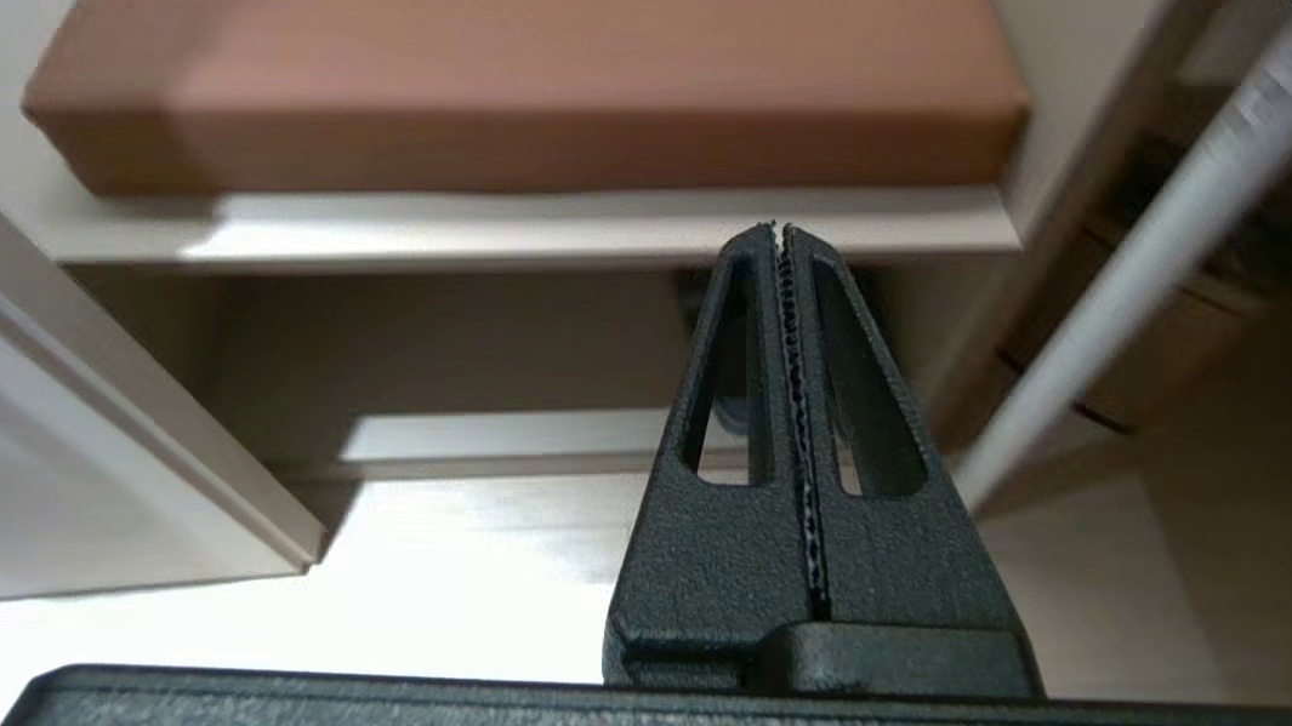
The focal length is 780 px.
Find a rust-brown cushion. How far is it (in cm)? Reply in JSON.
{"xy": [371, 21], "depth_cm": 55.9}
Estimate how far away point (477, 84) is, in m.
0.531
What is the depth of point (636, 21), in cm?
57.3
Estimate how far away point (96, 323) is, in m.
0.512
